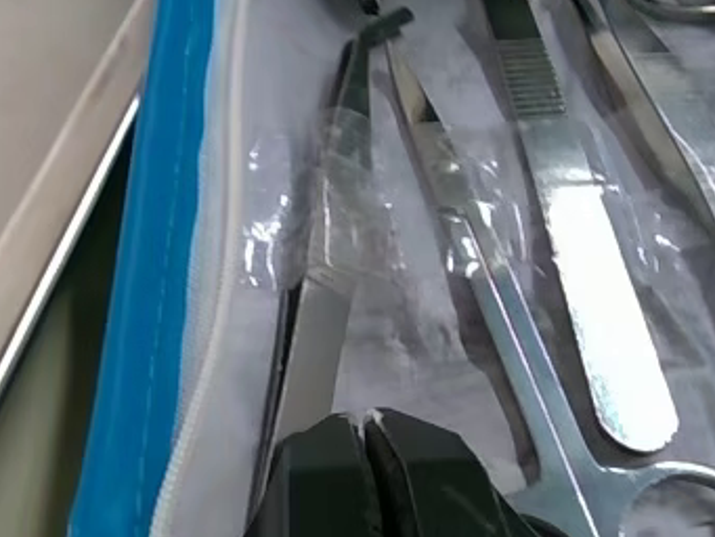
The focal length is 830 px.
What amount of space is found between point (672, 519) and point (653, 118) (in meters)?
0.07

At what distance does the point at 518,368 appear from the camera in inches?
4.49

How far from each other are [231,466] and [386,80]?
0.287ft

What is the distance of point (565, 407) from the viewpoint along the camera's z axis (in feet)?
0.36

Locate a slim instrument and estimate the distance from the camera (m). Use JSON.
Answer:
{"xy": [313, 250], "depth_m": 0.123}

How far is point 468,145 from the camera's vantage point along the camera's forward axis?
0.482 ft

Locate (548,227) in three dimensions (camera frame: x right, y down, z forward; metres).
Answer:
(0.029, -0.006, 0.133)

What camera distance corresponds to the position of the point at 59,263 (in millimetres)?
132

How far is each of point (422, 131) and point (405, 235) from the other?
0.089 feet

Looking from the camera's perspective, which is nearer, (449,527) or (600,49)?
(449,527)

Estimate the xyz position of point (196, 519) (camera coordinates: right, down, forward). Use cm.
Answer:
(-1.8, 2.8, 8.8)

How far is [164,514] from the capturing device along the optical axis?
0.09 meters

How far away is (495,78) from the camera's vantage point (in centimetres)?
16.2

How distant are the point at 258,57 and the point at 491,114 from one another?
1.69 inches

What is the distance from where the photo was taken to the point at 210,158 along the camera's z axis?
13.0 centimetres

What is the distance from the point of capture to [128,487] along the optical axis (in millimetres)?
94

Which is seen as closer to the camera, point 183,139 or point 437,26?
point 183,139

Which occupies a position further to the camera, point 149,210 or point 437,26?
point 437,26
